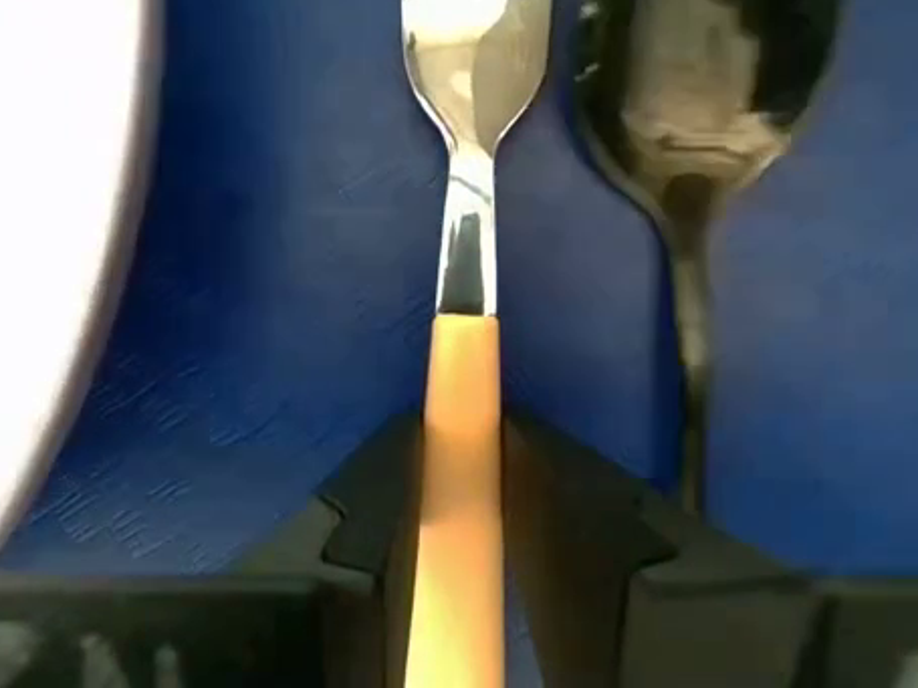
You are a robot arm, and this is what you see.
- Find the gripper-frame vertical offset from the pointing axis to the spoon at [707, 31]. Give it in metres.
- Up by 0.063m.
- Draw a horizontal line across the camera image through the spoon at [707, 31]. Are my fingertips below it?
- Yes.
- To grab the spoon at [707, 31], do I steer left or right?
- Right.
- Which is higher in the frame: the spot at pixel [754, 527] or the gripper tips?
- The gripper tips.
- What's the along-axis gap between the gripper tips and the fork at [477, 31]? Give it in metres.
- 0.015m.
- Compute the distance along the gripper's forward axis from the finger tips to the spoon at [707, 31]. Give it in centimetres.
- 1.4cm.
